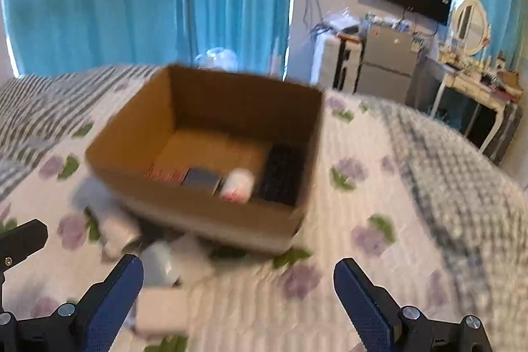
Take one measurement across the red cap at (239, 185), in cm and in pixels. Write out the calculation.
True size ≈ 3.3 cm
Edges: (224, 181), (252, 189)
Size in pixels = sqrt((252 - 224)^2 + (189 - 181)^2) = 29 px
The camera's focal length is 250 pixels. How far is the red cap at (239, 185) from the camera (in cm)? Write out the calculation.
Distance = focal length * true size / size in pixels = 250 * 3.3 / 29 = 28.4 cm
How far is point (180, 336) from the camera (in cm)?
21.3
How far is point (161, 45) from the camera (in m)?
1.672
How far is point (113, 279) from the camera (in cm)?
8.1
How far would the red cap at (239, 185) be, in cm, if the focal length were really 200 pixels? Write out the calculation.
Distance = focal length * true size / size in pixels = 200 * 3.3 / 29 = 22.8 cm
